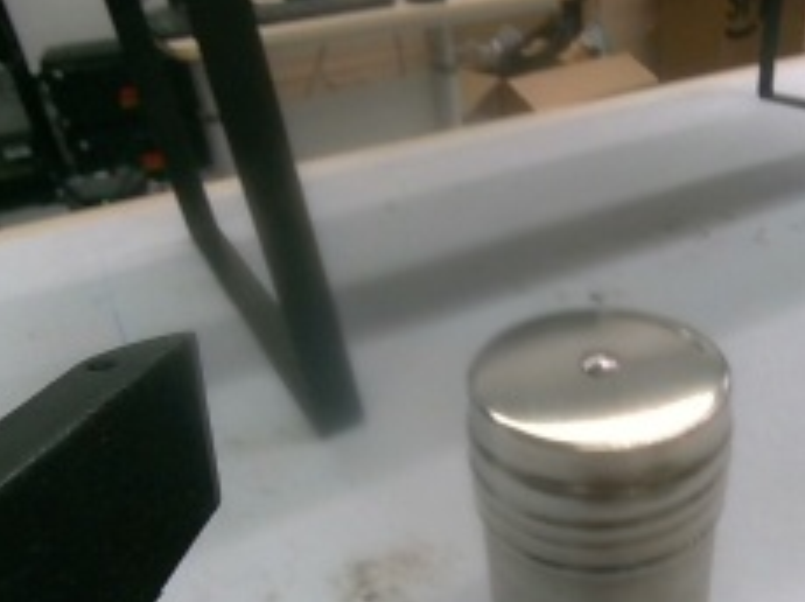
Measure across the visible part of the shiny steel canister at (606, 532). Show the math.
True size ~ 3.4 cm
Edge pixels: (488, 532), (712, 532)
Size in pixels = 712 - 488 = 224 px
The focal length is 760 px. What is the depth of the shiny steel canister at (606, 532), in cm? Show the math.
Depth = focal length * true size / size in pixels = 760 * 3.4 / 224 = 11.5 cm
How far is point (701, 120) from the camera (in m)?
0.511
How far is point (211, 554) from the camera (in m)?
0.199
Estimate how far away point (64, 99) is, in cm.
241.7
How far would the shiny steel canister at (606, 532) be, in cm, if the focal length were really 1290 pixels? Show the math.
Depth = focal length * true size / size in pixels = 1290 * 3.4 / 224 = 19.6 cm
